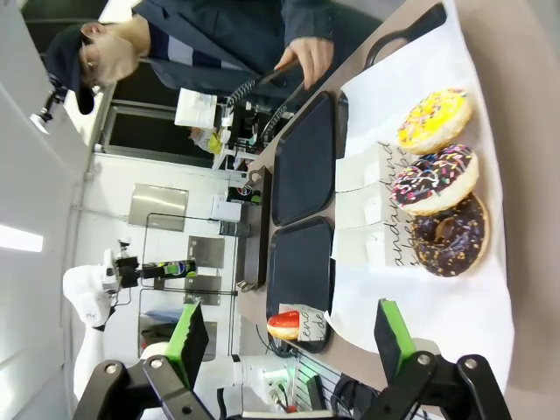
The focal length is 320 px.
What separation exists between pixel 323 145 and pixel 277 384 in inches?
30.44

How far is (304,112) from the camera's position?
2.400ft

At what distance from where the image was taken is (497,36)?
239 mm

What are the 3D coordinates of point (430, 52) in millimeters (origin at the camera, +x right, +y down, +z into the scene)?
(194, -209, 330)

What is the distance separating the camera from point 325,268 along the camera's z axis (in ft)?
1.86

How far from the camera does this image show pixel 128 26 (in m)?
0.58

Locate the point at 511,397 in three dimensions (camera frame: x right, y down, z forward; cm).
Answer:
(21.6, 16.2, 19.9)

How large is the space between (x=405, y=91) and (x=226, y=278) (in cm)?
350.3

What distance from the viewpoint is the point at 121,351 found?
3168 mm

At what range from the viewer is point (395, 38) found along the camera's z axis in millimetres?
417

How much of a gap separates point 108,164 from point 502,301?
3.90m

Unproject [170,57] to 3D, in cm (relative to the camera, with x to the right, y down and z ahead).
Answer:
(-24.7, -38.2, 65.7)

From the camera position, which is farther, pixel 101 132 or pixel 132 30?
pixel 101 132

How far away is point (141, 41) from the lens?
60.7 cm

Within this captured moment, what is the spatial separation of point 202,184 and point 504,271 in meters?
3.64

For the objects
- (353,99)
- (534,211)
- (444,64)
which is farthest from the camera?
(353,99)

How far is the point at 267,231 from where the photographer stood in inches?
35.46

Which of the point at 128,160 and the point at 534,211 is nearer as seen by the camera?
the point at 534,211

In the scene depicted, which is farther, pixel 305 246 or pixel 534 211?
pixel 305 246

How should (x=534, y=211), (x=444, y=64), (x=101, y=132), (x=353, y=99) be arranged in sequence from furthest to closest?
(x=101, y=132)
(x=353, y=99)
(x=444, y=64)
(x=534, y=211)

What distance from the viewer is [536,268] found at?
0.673ft

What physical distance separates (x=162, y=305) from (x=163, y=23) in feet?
10.74

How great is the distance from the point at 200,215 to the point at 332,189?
321.2 centimetres
